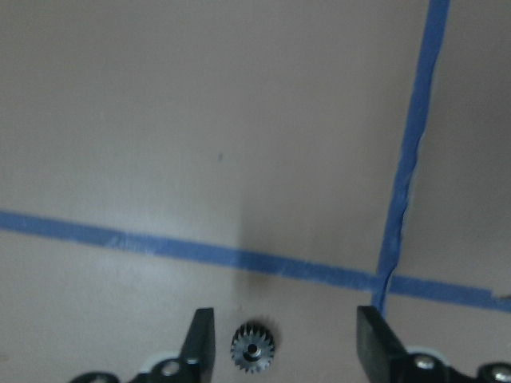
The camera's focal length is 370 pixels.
Does the extended centerline of the gripper come within 40 mm of the gear? Format: JSON
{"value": true}
find the forward offset of the gear from the fingertips along the gripper's pointing direction
Use mm. Format: JSON
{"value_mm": 26}
